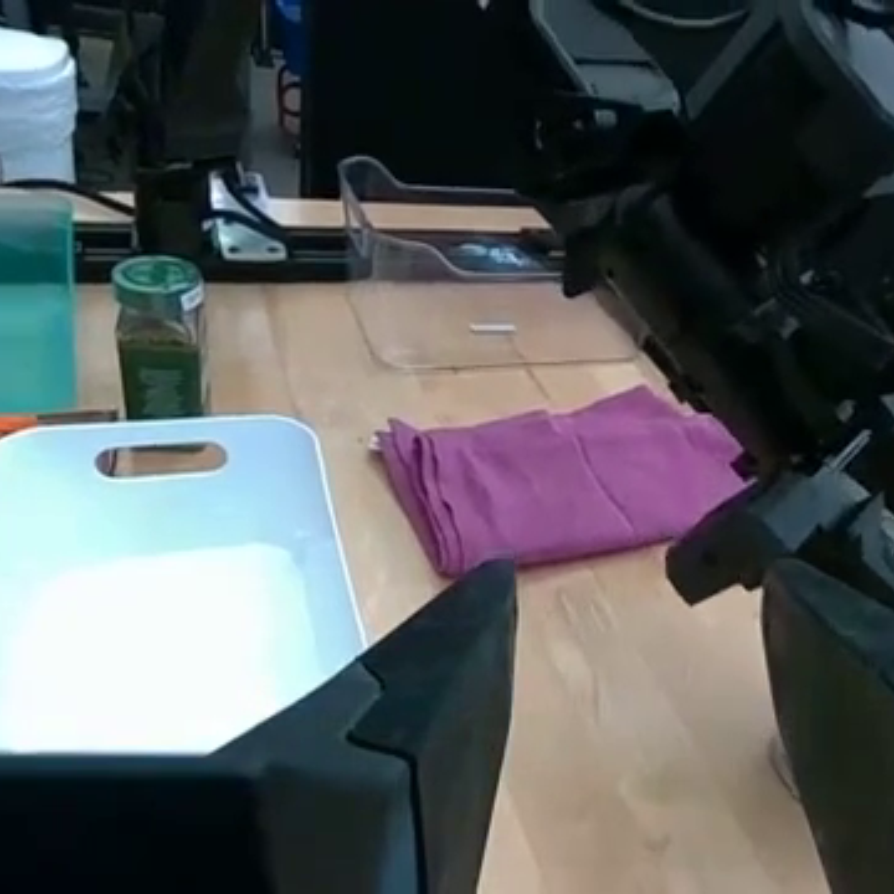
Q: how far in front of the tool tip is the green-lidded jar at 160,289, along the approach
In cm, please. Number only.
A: 33.2
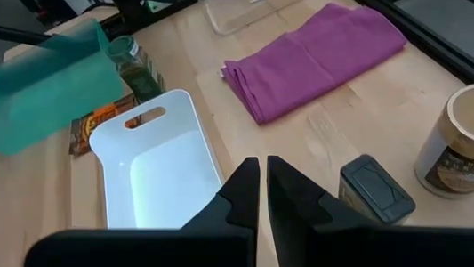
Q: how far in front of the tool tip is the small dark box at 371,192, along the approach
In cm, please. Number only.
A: 10.4
